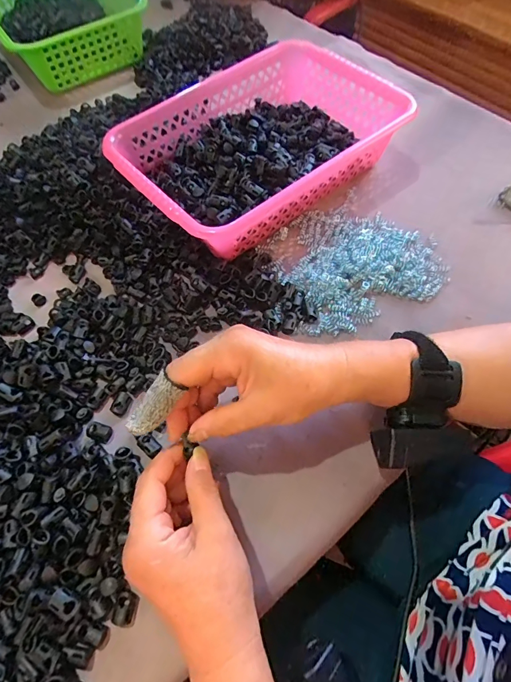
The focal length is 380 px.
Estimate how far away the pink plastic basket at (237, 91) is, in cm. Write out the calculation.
Endpoints: (167, 218), (381, 77)
Real size ≈ 30.5 cm
Apparent size = √((381 - 167)² + (218 - 77)²) = 256 px
Depth = focal length · real size / apparent size = 380 · 30.5 / 256 = 45.3 cm
